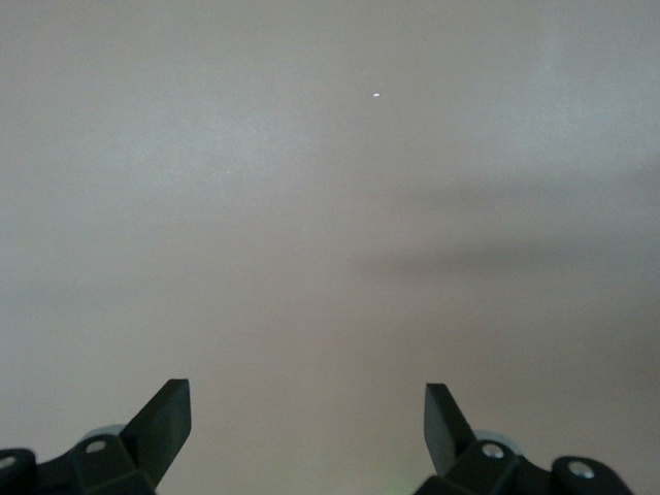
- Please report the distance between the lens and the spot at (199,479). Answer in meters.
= 0.688
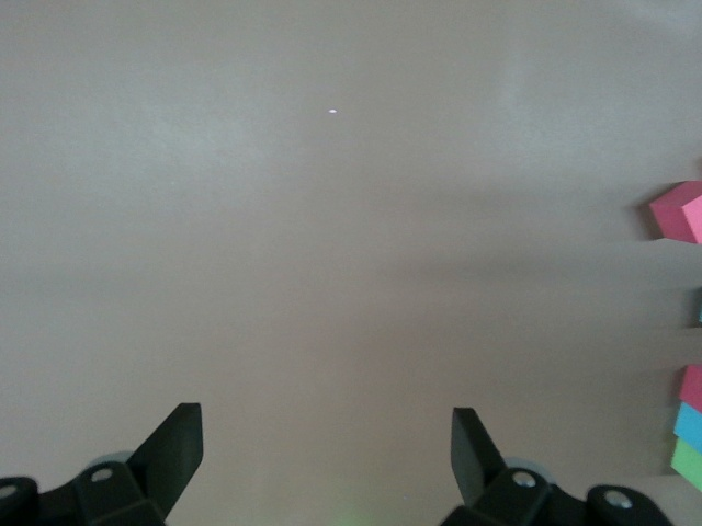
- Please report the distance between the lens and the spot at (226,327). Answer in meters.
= 0.622
